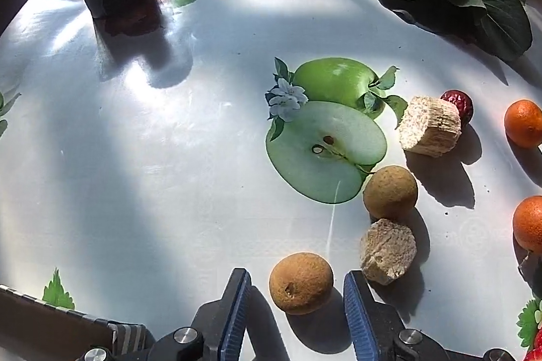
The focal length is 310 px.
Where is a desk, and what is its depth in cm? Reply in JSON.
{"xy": [151, 181], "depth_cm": 13.8}
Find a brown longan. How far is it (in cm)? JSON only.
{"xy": [300, 282], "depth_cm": 10.9}
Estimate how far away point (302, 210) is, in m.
0.139
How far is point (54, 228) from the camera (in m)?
0.125
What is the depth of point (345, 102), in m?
0.160
